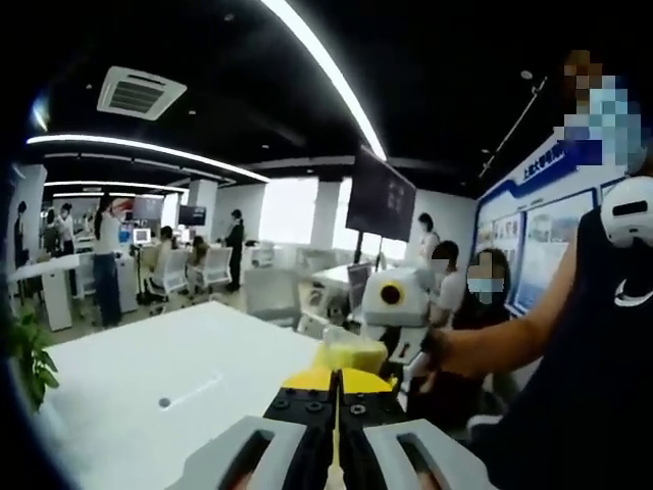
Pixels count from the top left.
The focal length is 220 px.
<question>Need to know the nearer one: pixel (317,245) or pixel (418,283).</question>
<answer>pixel (418,283)</answer>
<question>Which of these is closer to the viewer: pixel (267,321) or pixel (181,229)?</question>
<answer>pixel (267,321)</answer>
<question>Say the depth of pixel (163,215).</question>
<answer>474 centimeters</answer>
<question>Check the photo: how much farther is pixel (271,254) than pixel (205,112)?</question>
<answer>236 centimeters</answer>
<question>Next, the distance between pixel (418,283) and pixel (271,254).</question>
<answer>442 centimeters</answer>
